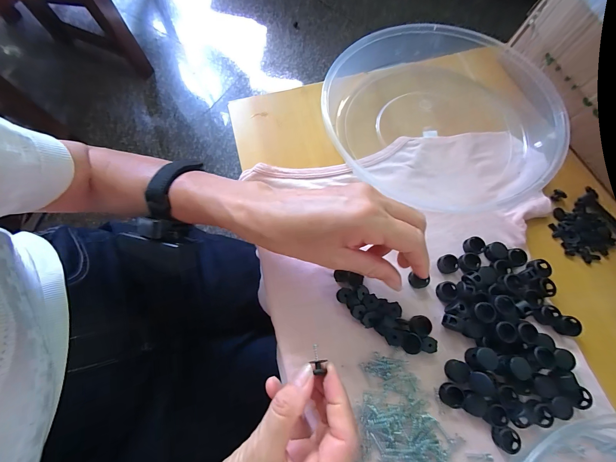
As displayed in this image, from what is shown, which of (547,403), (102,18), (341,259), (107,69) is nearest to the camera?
(341,259)

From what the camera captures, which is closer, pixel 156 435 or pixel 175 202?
pixel 175 202

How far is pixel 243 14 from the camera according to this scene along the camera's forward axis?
3.512 ft

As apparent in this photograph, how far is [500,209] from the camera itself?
0.876 feet

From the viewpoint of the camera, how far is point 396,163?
28.8 centimetres

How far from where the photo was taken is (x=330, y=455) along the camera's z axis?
16.8 cm

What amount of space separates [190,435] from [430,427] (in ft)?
0.774

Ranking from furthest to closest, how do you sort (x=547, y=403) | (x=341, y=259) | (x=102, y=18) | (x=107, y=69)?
(x=107, y=69), (x=102, y=18), (x=547, y=403), (x=341, y=259)

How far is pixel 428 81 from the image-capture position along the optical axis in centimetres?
32.5

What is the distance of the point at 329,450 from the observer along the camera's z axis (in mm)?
170

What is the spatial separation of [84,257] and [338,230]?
0.319 meters

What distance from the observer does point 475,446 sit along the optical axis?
0.689 ft

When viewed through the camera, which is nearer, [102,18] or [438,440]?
[438,440]

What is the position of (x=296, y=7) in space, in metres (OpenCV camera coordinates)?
(-0.046, -0.904, 1.075)

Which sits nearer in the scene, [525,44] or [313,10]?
[525,44]

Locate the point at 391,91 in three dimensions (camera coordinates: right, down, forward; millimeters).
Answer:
(100, -168, 320)

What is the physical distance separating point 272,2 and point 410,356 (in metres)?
1.473

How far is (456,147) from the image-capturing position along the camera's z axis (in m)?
0.291

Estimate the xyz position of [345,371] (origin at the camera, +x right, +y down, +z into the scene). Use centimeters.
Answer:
(3.1, 11.9, 22.5)

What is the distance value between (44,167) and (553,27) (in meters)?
0.476

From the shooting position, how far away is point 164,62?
3.378 feet

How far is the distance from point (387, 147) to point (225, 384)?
1.091 feet
